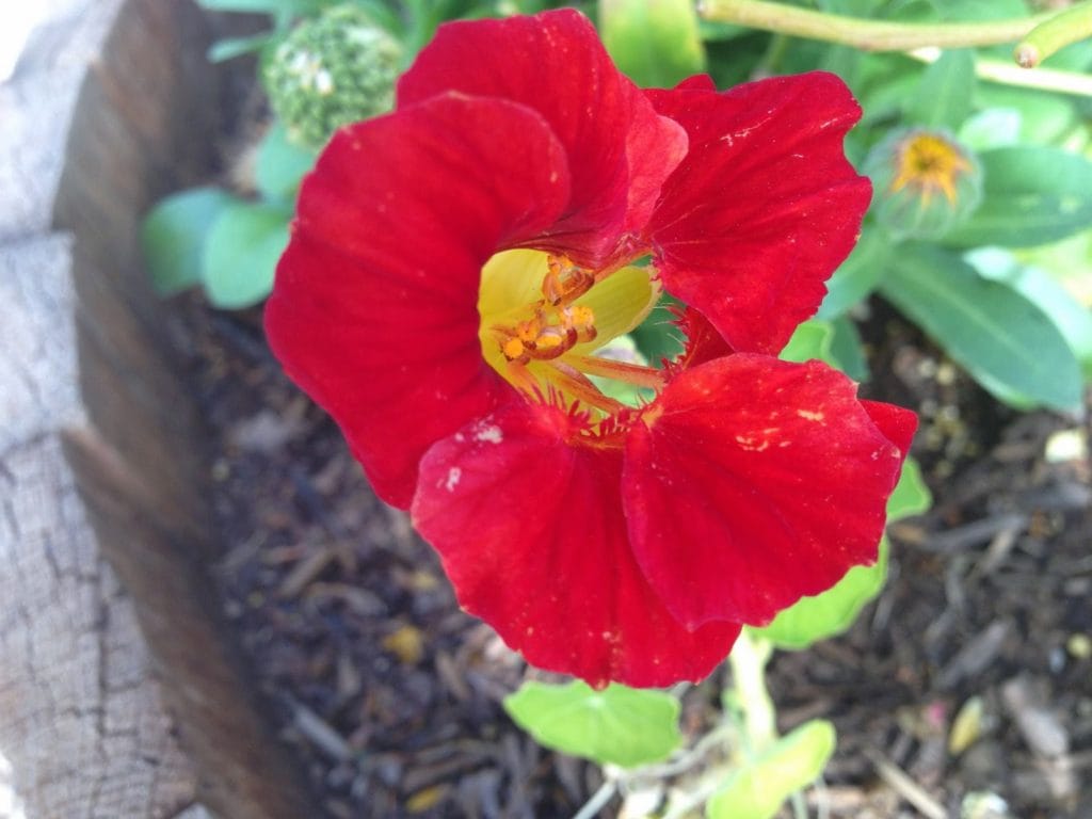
Teleop here, how wide is the yellow flower center near (561, 324) so I can set the jaws? In centimetres, please. Answer in JSON. -> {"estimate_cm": 1.4}
Work out how far the yellow flower center near (561, 324) is from the green seed pod near (922, 183). In centimetres, please. Answer in JSON. -> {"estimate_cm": 6.5}
how long is the yellow flower center near (561, 324) actually, not in the image
In centimetres, please. Answer in JSON. -> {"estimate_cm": 2.0}
farther from camera: the wood chip near (1034, 720) or the red petal near (406, 270)? Answer in JSON. -> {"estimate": "wood chip"}
open gripper how much for the green seed pod near (922, 183)? In centimetres, please. Answer in JSON. -> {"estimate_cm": 1.5}
What is the direct line distance between the wood chip near (1034, 720) and the green leaf near (985, 327)? In centimetres, please. Answer in JSON. -> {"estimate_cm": 5.9}
